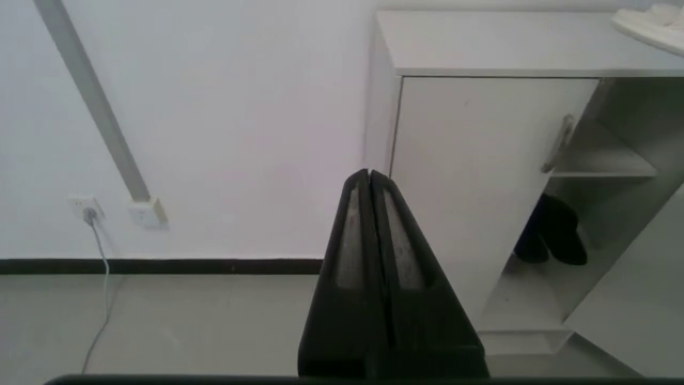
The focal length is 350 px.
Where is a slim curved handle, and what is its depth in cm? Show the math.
Pixel: (561, 143)
Edges: (547, 172), (572, 116)
Size in pixels = sqrt((572 - 547)^2 + (172 - 116)^2) = 61 px
Physical size ≈ 8.3 cm
Depth = focal length * physical size / size in pixels = 350 * 8.3 / 61 = 47.6 cm
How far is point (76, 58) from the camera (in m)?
0.66
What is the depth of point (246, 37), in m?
0.64
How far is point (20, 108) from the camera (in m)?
0.74
